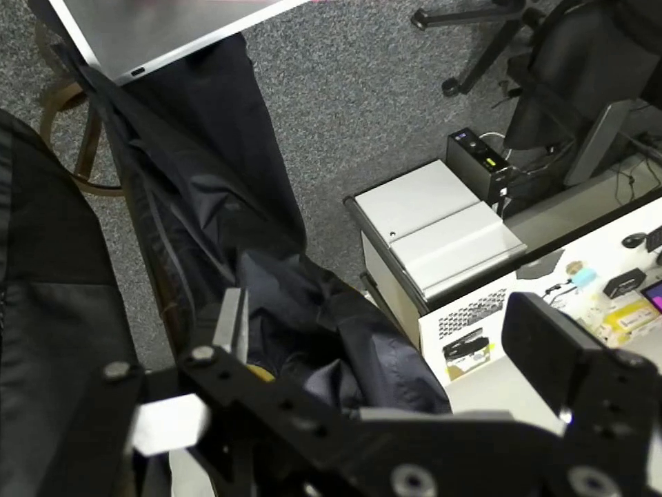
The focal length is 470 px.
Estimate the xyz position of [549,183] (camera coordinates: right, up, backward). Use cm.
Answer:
(122.9, 37.1, -283.0)

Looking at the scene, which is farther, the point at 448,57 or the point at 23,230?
the point at 448,57

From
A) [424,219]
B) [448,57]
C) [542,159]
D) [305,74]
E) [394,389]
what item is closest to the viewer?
[394,389]

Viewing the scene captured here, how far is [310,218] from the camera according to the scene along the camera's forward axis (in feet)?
7.16

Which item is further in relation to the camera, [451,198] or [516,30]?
[451,198]

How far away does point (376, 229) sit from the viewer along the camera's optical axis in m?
2.04

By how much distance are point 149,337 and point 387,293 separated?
1.22 metres

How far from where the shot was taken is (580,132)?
1.25 m

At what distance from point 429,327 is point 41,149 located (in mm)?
1504

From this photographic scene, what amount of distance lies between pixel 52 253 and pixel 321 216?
1.82 meters

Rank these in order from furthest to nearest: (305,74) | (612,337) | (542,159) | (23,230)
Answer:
(542,159)
(612,337)
(305,74)
(23,230)

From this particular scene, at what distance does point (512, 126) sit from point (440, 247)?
0.55 m

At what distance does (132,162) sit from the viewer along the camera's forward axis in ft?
2.11

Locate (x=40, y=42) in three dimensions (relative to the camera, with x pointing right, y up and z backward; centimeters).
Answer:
(-76.9, 54.6, -117.5)

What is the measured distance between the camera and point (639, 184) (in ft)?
8.54

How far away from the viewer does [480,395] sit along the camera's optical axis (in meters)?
2.34

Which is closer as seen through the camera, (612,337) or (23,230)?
(23,230)

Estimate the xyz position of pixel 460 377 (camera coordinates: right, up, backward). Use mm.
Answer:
(626, -634, -2393)

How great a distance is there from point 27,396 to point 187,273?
0.940 ft

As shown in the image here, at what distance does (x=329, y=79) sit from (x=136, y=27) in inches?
44.69

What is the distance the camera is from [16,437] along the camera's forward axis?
11.14 inches

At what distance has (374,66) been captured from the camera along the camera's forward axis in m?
1.75

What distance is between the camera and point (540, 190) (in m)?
2.85
